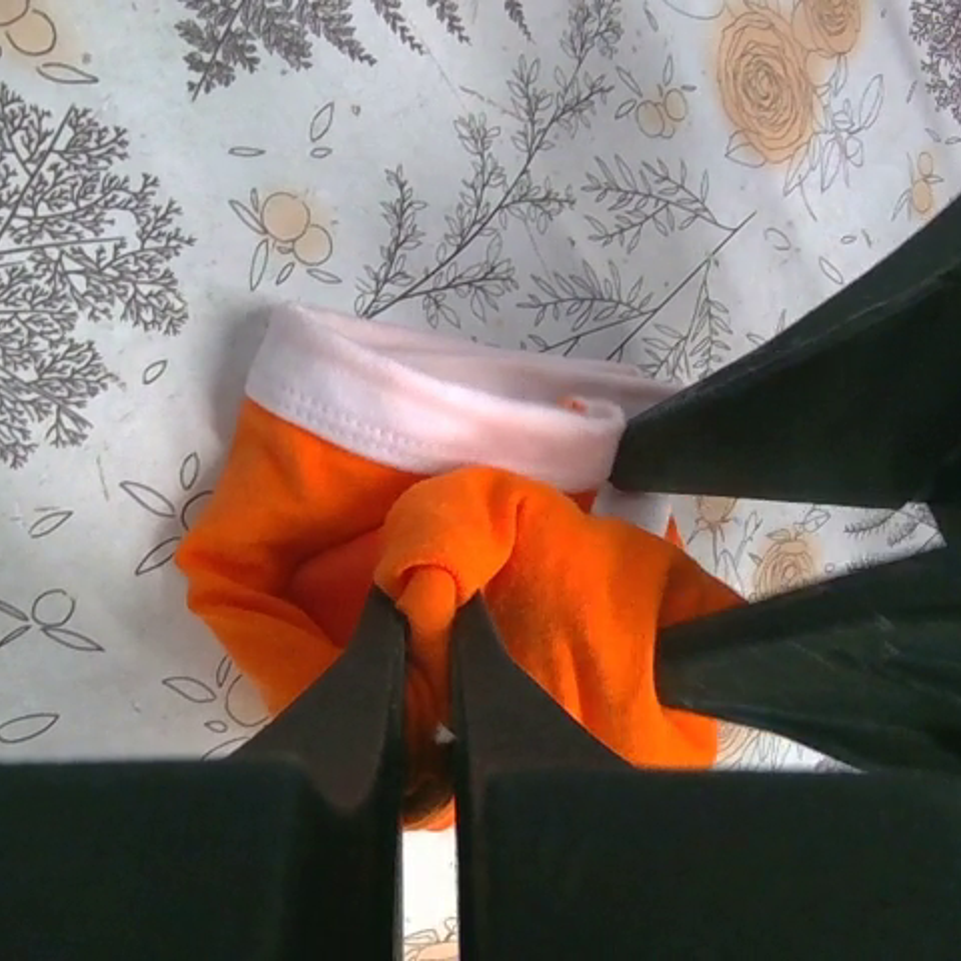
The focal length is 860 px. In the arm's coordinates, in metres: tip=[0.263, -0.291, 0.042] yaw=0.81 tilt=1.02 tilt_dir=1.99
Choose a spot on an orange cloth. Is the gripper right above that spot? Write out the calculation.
Orange cloth: at (323, 525)
Going straight down, the gripper lands at: (350, 584)
Offset right in the picture ≈ -0.016 m
Offset up in the picture ≈ 0.012 m
Picture right, in the arm's axes = (cos(yaw), sin(yaw)) = (cos(0.81), sin(0.81)) = (0.689, 0.724)
Picture up, in the arm's axes = (-sin(yaw), cos(yaw)) = (-0.724, 0.689)
Move = offset right × picture right + offset up × picture up = -0.016 × (0.689, 0.724) + 0.012 × (-0.724, 0.689) = (-0.020, -0.003) m
Goal = tip + move = (0.263, -0.291) + (-0.020, -0.003) = (0.243, -0.294) m
Length of the move = √((-0.020)² + (-0.003)²) = 0.02022 m
Lined up (within 0.02 m)? 0.02022 ≥ 0.02, so no
